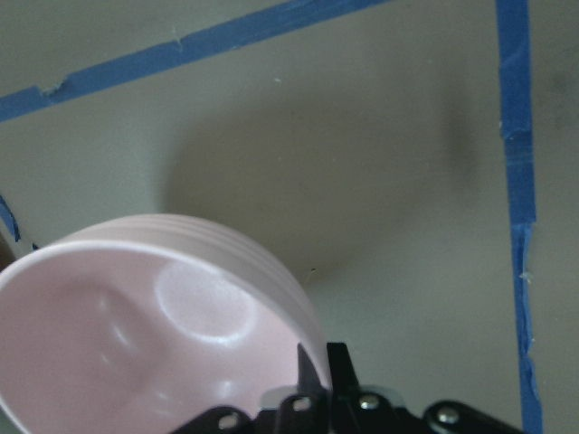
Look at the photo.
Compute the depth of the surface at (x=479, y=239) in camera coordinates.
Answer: approx. 17.8 cm
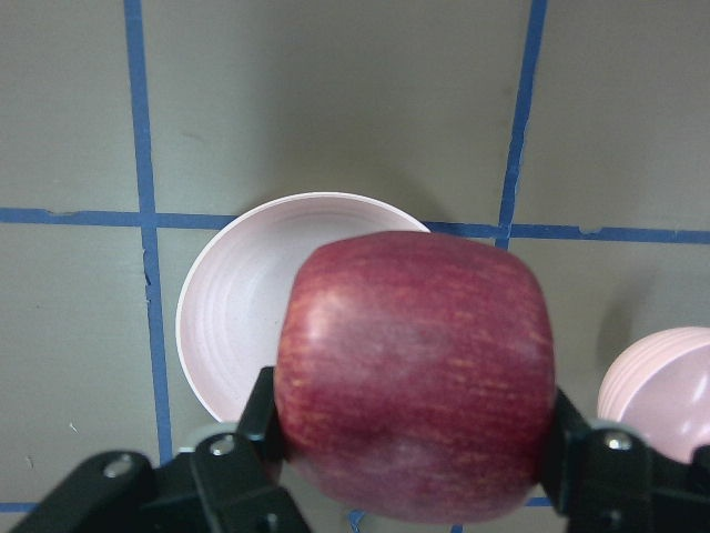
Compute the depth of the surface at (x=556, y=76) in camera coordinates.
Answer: approx. 33.1 cm
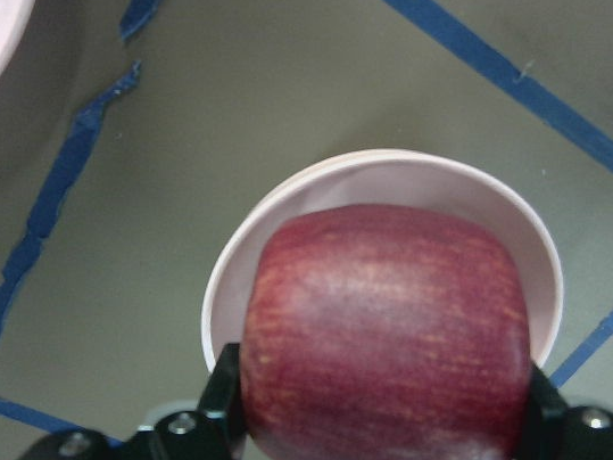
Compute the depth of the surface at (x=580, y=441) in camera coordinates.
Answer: approx. 9.8 cm
